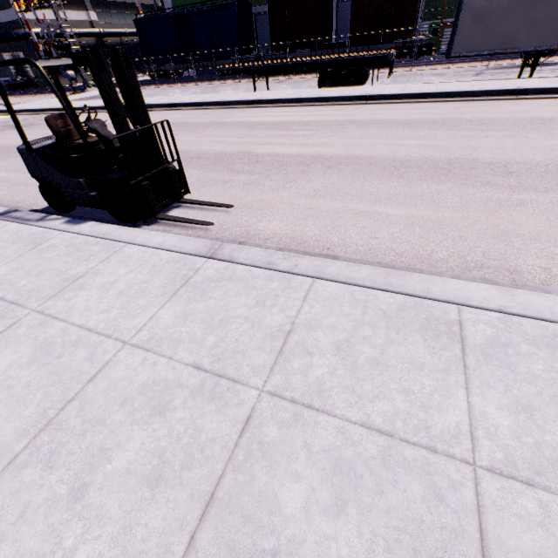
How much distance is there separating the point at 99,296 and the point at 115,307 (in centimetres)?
31

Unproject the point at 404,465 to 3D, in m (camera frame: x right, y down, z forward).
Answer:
(0.68, 1.01, 1.51)

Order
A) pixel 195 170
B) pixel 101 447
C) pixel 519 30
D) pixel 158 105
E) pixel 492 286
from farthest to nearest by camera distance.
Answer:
1. pixel 158 105
2. pixel 519 30
3. pixel 195 170
4. pixel 492 286
5. pixel 101 447

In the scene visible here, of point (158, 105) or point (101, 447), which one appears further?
point (158, 105)

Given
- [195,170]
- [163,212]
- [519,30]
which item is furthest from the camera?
[519,30]

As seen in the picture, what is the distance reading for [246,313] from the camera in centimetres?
248

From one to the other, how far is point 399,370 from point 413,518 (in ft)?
2.64

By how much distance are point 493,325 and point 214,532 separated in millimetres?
2293

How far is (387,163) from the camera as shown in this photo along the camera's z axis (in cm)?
583

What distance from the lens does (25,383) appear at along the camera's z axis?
211 centimetres

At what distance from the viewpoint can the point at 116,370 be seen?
213 centimetres

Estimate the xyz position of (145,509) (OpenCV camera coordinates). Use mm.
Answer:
(-697, 1201, 1453)

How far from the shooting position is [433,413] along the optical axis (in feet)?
5.57

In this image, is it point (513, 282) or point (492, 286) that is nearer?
point (492, 286)

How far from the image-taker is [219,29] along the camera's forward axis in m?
24.2

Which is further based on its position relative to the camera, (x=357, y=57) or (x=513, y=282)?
(x=357, y=57)

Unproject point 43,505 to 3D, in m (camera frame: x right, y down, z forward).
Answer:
(-1.27, 1.22, 1.51)

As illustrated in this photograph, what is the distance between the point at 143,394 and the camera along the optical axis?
1958 millimetres

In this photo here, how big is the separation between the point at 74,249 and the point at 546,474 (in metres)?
4.77

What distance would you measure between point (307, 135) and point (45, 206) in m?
6.67

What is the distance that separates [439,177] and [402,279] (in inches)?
139

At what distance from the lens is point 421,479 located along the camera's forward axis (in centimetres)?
145

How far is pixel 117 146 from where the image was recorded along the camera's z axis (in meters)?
4.32
